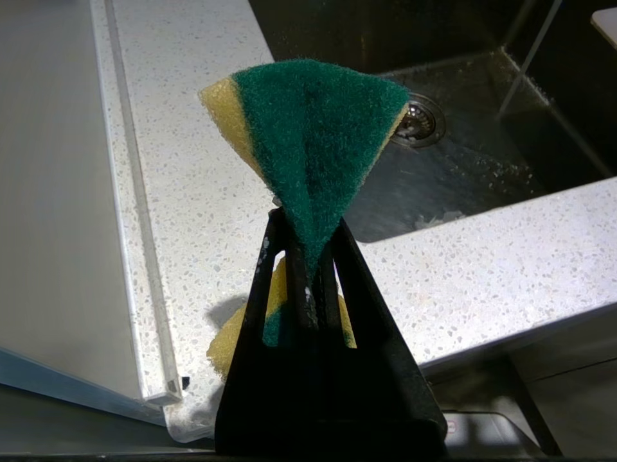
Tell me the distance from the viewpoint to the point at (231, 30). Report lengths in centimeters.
42.5cm
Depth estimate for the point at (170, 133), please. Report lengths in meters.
0.349m
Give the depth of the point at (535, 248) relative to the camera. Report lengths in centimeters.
32.9cm
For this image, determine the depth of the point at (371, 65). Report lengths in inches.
27.5in
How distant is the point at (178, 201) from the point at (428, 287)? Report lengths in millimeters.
197mm
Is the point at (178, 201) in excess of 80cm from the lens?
no
